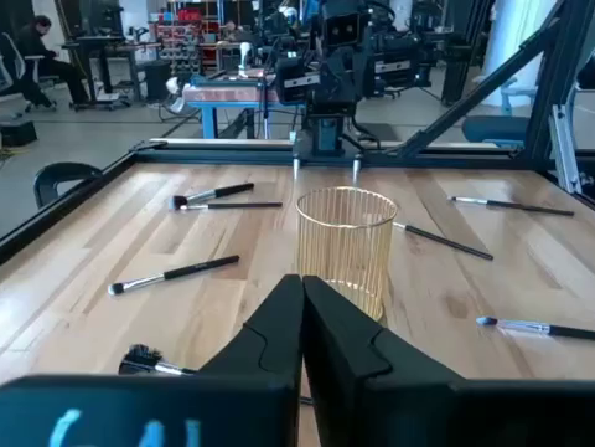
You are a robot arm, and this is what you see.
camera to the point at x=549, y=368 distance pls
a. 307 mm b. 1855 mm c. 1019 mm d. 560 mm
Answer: a.
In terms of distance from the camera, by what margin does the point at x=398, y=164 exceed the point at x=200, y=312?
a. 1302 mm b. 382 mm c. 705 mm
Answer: b.
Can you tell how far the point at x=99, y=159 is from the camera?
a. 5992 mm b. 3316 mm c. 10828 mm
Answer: b.
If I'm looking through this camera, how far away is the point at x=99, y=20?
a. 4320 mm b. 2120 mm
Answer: a.
